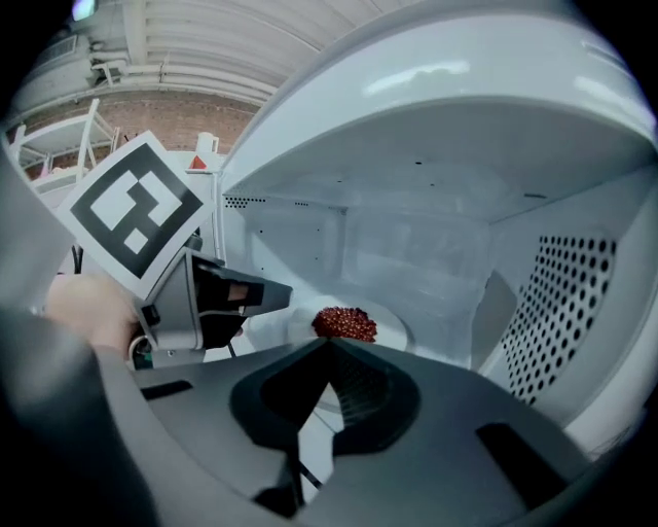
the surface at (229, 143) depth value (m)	1.368
